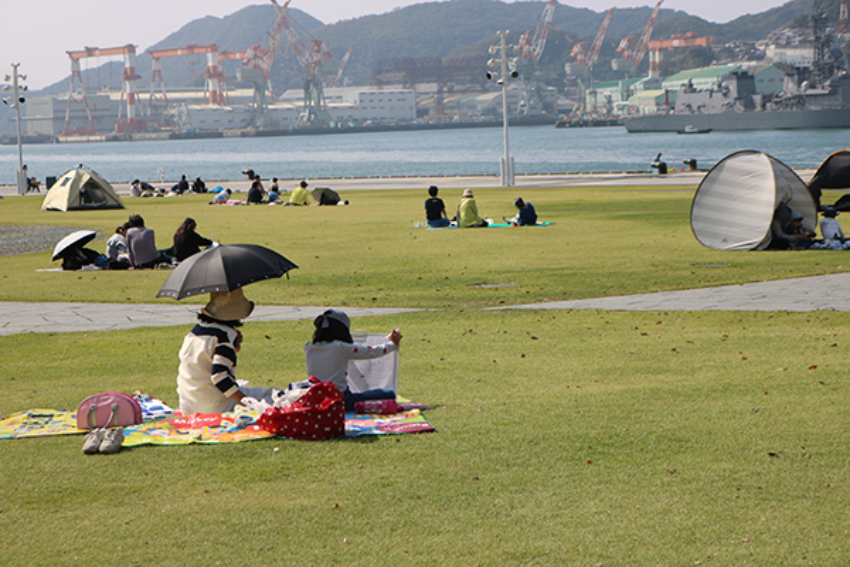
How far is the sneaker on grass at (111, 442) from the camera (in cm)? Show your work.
Edges: (111, 428), (111, 453)
Real size ≈ 18.9 cm
Size in the image = 453 - 428 = 25 px
Focal length ≈ 910 px
Distance from the camera = focal length · real size / size in the image = 910 · 18.9 / 25 = 688.0 cm
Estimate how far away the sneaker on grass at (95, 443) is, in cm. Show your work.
Edges: (97, 429), (88, 454)
Real size ≈ 20.0 cm
Size in the image = √((97 - 88)² + (454 - 429)²) = 27 px
Distance from the camera = focal length · real size / size in the image = 910 · 20.0 / 27 = 674.1 cm
